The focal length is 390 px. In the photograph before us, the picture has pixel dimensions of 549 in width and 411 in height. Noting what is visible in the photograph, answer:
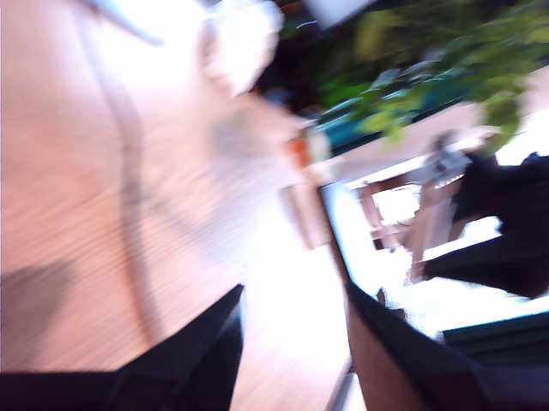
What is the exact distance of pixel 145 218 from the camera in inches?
12.01

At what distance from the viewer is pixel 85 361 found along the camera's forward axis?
21.9cm

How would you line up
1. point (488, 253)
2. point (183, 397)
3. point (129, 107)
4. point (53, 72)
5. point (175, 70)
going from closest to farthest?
point (183, 397) → point (488, 253) → point (53, 72) → point (129, 107) → point (175, 70)

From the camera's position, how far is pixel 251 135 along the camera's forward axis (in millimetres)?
577

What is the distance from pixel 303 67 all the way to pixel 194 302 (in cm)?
45.5

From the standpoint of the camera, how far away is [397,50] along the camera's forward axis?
2.112 feet

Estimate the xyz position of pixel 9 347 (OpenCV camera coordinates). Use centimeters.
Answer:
(-13.2, 6.5, 18.6)

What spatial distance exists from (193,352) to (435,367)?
0.05 meters

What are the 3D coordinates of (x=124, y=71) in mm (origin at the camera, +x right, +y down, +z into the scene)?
(-144, -129, 353)

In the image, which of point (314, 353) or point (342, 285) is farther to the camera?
point (342, 285)

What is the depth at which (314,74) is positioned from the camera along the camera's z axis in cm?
64.5

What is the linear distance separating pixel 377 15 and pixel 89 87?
47.8 centimetres

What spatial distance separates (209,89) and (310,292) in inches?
12.21

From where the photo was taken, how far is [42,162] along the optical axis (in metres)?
0.24

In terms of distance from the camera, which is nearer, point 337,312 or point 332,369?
point 332,369

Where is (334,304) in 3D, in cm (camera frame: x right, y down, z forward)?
(8.1, 14.7, 62.5)

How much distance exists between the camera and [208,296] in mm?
342

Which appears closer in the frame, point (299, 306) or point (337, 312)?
point (299, 306)

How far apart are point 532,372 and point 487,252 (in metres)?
0.19

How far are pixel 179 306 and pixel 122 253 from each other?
64 millimetres

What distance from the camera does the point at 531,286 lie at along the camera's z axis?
0.756 ft

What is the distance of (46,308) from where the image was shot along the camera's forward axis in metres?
0.21

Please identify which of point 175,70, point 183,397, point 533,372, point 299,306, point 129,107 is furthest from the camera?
point 299,306
